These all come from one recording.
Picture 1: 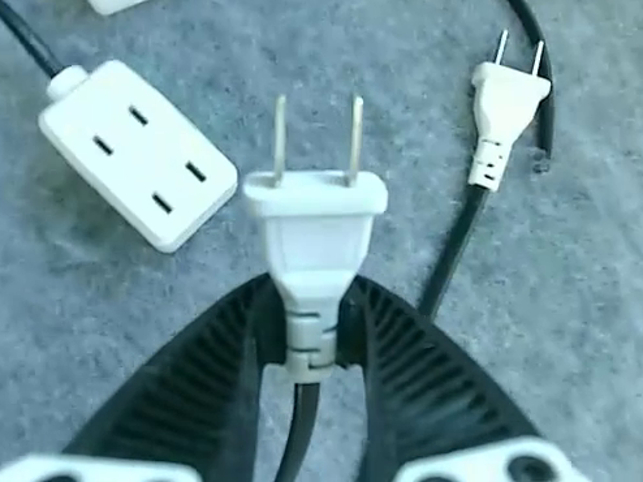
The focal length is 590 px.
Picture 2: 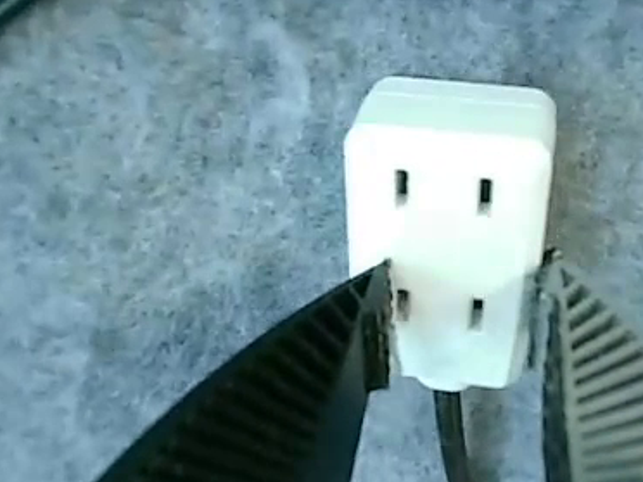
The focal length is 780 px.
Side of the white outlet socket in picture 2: right.
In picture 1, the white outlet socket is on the left.
